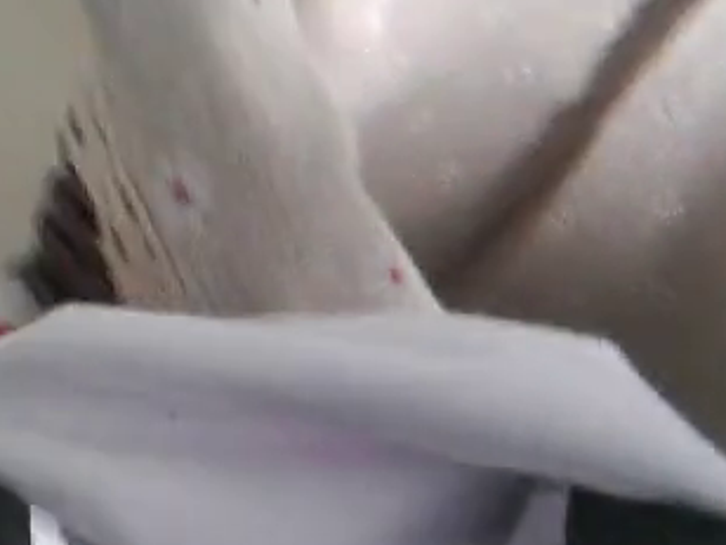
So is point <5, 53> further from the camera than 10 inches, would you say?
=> Yep.
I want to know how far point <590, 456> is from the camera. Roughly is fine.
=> 4 inches.
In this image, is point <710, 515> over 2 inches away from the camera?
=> Yep.
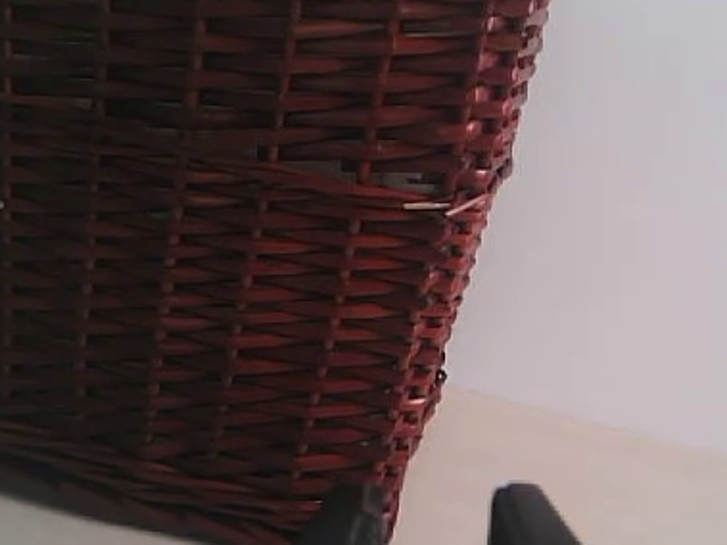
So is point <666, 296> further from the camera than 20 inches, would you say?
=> Yep.
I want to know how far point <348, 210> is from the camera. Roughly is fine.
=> 16 inches.
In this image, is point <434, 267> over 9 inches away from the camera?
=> Yep.
